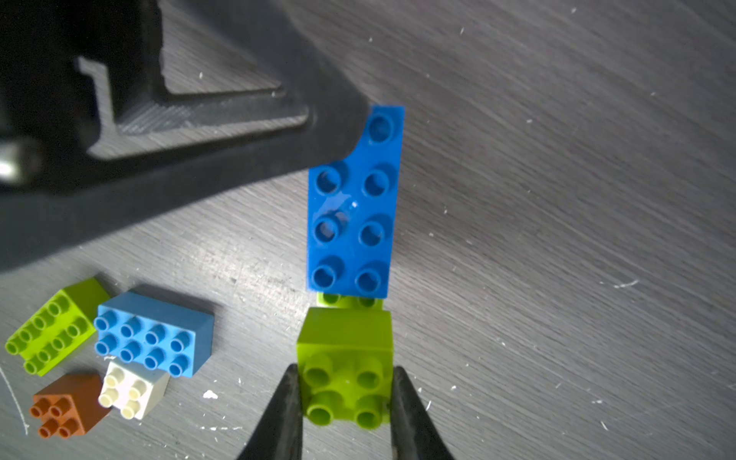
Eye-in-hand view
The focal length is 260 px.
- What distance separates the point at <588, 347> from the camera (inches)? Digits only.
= 5.9
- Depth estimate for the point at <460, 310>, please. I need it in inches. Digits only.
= 6.0
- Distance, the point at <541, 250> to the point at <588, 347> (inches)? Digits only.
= 2.5
